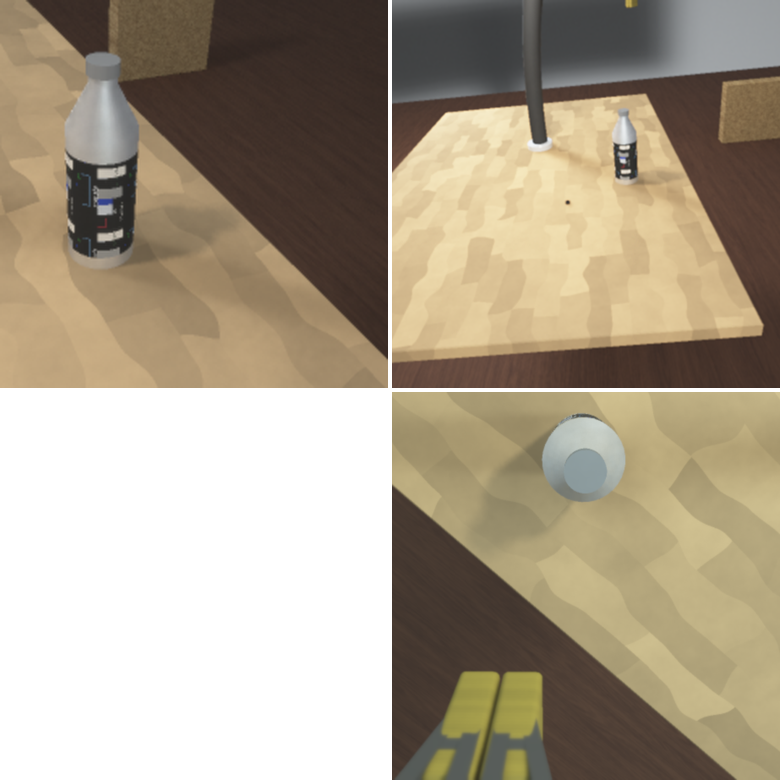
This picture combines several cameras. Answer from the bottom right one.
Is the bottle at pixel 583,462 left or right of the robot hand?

Right.

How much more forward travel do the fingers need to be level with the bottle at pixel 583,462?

Around 25.1 centimetres.

